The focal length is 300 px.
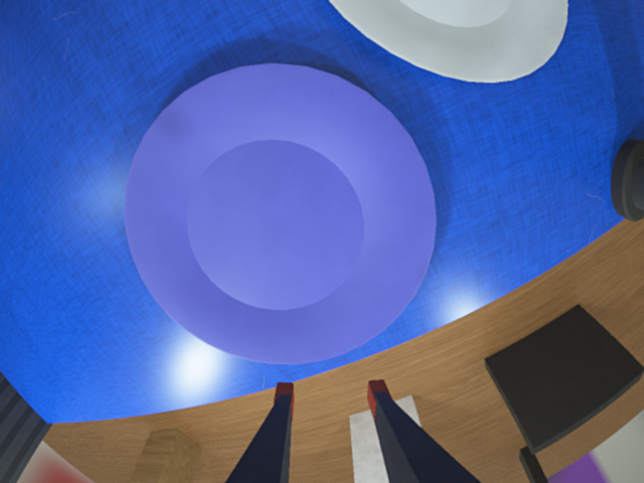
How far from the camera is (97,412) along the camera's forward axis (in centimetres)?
33.7

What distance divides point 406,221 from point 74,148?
287 millimetres

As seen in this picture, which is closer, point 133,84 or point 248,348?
point 133,84

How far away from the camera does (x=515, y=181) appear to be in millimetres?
209

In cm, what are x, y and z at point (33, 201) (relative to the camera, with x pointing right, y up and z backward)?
(-30.1, 4.1, -21.1)

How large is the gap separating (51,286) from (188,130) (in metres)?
0.263

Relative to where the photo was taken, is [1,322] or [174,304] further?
[1,322]

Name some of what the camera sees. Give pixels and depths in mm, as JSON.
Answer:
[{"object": "plate", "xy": [280, 213], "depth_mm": 216}]

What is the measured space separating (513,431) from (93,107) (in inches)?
98.17

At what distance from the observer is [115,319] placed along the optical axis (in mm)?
261

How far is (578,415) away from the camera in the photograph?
0.706 m

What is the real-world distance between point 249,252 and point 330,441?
1643mm

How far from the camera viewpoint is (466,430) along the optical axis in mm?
1453

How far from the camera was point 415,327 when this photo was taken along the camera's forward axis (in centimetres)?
26.0

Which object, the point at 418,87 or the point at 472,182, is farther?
the point at 472,182

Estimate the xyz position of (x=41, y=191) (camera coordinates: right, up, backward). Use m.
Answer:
(-0.281, 0.050, -0.208)

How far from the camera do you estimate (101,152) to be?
0.199m

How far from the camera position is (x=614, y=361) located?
2.489 feet
